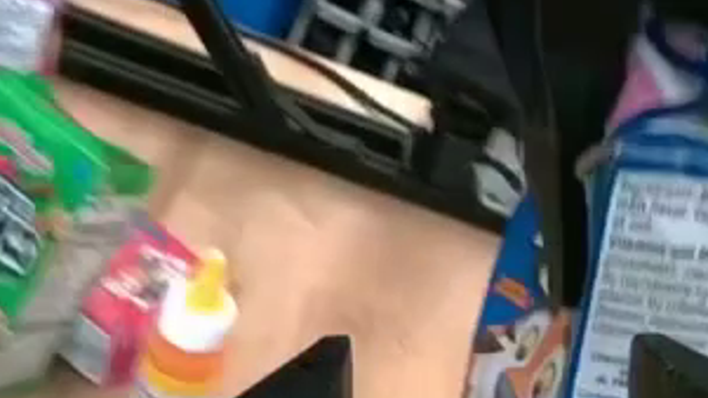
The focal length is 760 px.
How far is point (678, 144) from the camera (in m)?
0.123
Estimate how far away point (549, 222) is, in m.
0.155
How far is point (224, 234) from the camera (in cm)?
48.2
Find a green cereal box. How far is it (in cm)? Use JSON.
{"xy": [12, 227], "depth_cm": 30.5}
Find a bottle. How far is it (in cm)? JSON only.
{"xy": [179, 370], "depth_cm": 29.6}
